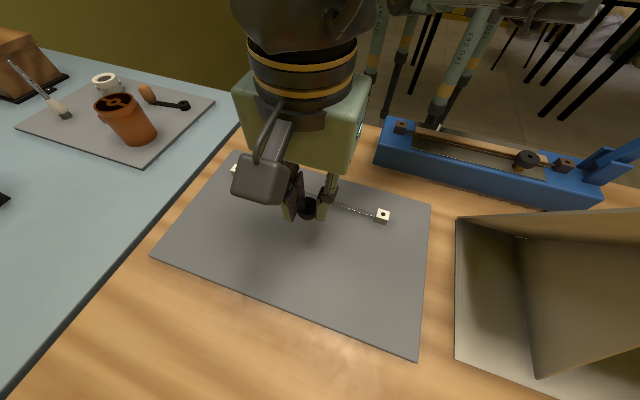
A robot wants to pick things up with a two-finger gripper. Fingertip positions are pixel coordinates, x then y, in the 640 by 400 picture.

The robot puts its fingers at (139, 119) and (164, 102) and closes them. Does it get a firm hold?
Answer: No

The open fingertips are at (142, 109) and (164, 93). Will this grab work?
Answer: Yes

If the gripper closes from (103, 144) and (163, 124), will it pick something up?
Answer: No

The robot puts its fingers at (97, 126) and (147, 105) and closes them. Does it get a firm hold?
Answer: Yes

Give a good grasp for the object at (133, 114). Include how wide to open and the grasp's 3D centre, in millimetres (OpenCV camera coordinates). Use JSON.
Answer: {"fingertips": [[100, 128], [149, 108]], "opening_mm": 81, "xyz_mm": [-340, -143, 396]}

